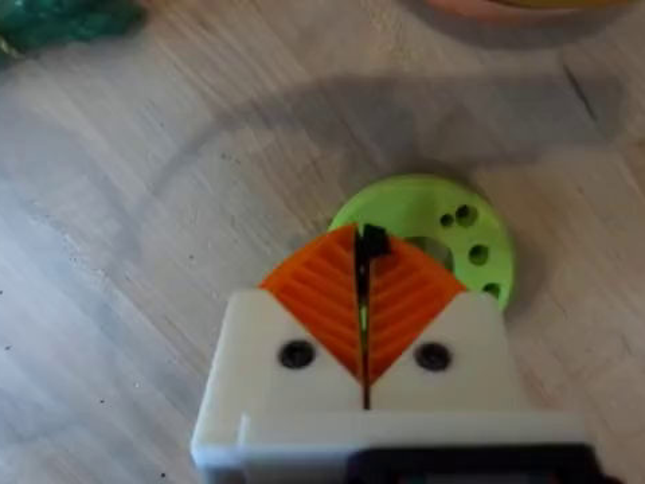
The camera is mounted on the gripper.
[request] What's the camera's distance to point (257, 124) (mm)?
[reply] 229 mm
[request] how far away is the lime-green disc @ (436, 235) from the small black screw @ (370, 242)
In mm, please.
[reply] 54 mm
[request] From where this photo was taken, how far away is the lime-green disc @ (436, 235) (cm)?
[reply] 22.5 cm
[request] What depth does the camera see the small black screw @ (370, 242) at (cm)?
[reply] 18.3 cm
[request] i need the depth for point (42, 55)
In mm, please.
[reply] 223 mm
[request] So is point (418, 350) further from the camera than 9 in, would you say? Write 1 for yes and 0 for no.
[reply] 0
